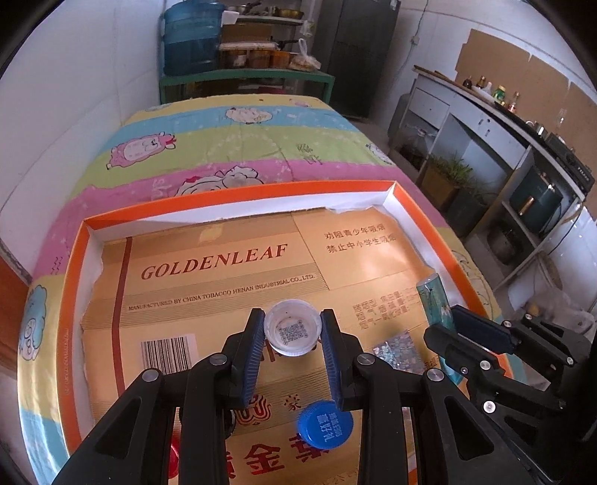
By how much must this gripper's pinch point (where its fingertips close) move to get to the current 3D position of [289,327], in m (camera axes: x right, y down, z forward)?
(-0.002, 0.005, -0.008)

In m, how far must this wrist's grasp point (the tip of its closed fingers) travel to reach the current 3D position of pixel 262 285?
0.04

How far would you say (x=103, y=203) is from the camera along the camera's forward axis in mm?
186

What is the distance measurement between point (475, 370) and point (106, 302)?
9.30 inches

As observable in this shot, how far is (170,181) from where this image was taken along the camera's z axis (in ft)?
0.71

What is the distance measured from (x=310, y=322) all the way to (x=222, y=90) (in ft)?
5.99

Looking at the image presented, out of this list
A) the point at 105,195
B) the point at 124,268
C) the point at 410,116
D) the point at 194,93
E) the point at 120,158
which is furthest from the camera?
the point at 194,93

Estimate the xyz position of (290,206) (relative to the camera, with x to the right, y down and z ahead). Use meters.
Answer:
(-0.003, -0.043, 0.202)

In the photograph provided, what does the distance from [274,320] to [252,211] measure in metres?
0.10

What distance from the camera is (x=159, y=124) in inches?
12.83

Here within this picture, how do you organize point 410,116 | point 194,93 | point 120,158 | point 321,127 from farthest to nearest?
point 194,93, point 410,116, point 321,127, point 120,158

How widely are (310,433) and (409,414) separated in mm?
65

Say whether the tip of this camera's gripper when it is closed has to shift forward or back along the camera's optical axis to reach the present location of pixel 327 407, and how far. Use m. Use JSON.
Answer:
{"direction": "back", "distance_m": 0.027}

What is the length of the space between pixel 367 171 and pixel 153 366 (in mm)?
315

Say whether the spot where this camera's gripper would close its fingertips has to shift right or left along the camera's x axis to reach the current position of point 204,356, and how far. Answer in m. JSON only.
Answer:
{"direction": "left", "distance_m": 0.052}

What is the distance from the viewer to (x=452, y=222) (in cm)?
108.2

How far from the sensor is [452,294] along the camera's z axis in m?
0.17

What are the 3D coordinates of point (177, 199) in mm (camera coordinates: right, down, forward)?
(-90, -43, 158)

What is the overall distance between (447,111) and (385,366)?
4.655 ft

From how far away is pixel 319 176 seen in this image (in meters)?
0.26

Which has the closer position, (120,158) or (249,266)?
(249,266)

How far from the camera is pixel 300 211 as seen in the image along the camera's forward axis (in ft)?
0.69

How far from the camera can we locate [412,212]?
0.20 meters

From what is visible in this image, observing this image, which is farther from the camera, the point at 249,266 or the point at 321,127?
the point at 321,127

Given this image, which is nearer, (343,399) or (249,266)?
(343,399)

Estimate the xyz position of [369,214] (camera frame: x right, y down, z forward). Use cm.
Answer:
(7.5, -4.1, 22.1)

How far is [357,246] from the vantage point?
193mm
